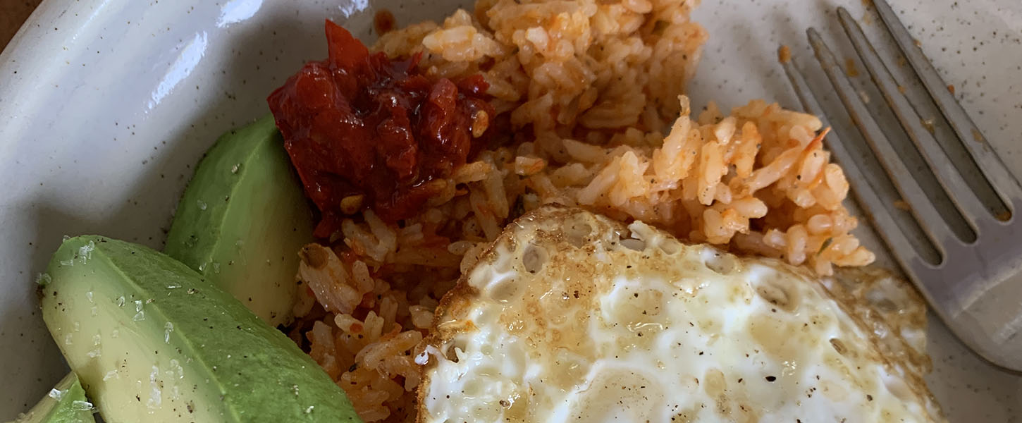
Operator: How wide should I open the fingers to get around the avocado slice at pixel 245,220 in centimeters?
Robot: 2.9
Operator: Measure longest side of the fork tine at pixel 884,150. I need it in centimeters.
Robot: 4.7
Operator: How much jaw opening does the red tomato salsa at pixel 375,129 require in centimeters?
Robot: 3.4
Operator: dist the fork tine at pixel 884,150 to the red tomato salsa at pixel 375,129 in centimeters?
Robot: 9.1
